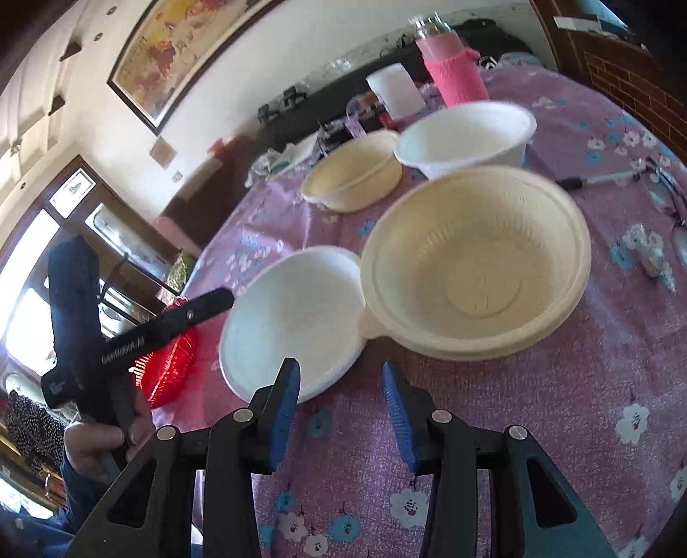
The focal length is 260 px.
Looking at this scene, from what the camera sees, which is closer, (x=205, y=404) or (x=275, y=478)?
(x=275, y=478)

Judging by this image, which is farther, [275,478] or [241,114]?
[241,114]

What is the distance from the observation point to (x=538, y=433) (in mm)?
94

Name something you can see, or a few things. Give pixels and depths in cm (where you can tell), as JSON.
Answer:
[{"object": "pen", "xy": [601, 180]}, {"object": "white plate", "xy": [292, 326], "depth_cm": 22.2}]

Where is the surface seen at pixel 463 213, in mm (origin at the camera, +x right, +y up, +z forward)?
(97, 65, 183)

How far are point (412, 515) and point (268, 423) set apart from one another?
0.341 ft

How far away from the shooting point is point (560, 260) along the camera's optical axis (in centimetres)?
11.4

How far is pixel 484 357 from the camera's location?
0.336 ft

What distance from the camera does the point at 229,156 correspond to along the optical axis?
157.1 cm

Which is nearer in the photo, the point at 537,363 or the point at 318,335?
the point at 537,363

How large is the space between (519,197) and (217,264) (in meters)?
0.528

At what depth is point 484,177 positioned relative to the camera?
16.0 cm

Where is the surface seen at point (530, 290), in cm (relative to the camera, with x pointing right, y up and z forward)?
(12.4, 0.4, 14.0)

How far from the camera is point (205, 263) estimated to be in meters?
0.539

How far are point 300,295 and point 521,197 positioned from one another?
193 mm

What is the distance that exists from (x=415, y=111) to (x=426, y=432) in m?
0.549

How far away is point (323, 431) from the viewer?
0.169 meters

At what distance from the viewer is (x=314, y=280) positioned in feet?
0.726
